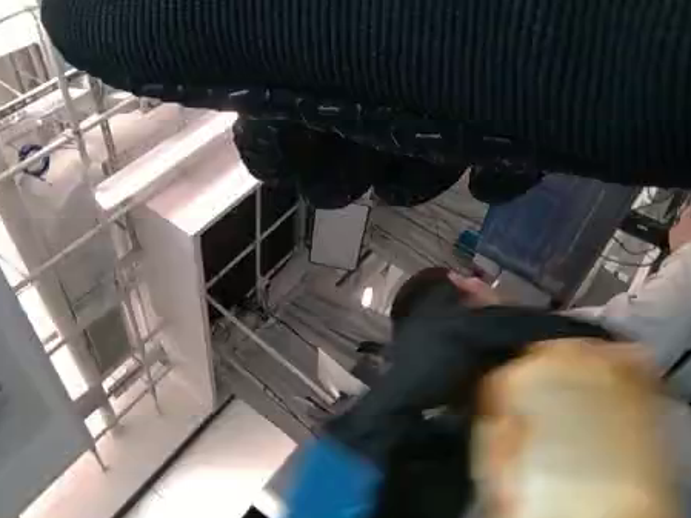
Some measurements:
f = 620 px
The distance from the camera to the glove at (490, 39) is 7.0 cm.
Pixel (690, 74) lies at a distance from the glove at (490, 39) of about 2.1 cm.
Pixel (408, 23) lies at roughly 7.2 cm from the camera.
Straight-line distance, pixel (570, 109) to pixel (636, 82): 0.7 cm.
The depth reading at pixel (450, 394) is 16.8 cm.
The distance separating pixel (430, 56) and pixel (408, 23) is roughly 0.4 cm.
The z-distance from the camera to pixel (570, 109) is 7.0 cm.
